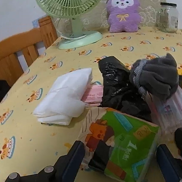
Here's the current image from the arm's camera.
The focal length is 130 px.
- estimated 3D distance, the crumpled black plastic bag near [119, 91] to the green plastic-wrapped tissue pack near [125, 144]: 7.1 cm
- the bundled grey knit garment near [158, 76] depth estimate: 12.2 cm
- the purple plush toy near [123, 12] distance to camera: 45.3 cm
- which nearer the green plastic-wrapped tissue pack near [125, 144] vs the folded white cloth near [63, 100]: The green plastic-wrapped tissue pack
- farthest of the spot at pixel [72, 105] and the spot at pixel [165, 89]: The spot at pixel [72, 105]
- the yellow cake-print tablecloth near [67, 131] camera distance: 15.5 cm
